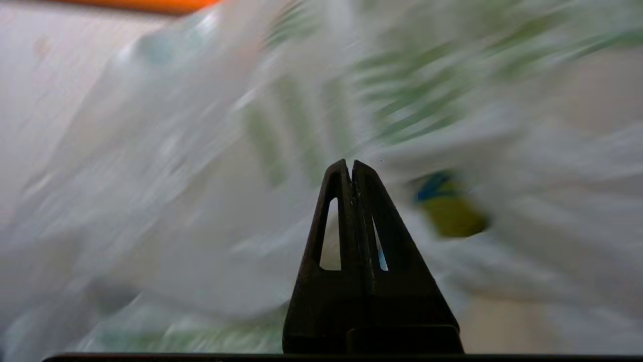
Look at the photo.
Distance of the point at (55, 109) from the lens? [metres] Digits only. 0.329
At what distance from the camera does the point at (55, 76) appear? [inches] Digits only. 12.9
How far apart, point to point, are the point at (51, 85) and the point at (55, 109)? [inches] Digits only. 1.0
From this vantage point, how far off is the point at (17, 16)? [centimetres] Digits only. 33.1
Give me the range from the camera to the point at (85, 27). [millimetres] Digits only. 322
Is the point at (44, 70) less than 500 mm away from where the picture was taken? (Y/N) Y.
